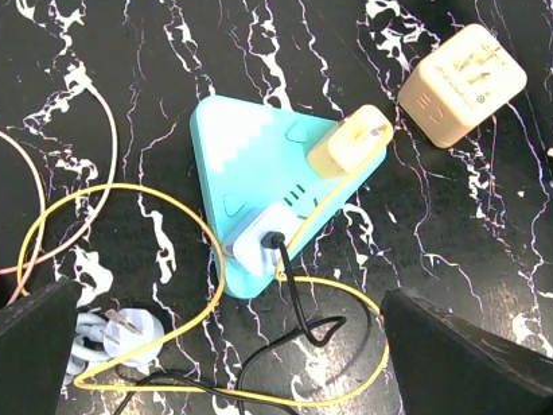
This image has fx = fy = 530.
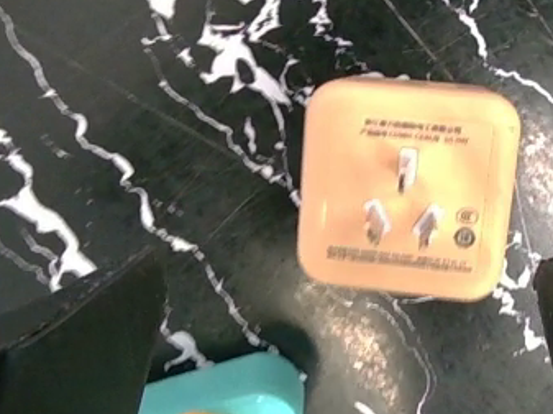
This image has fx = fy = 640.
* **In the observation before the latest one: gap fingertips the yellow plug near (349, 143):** 189 mm
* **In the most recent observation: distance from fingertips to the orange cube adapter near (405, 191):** 30 mm
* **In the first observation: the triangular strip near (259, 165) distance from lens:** 346 mm
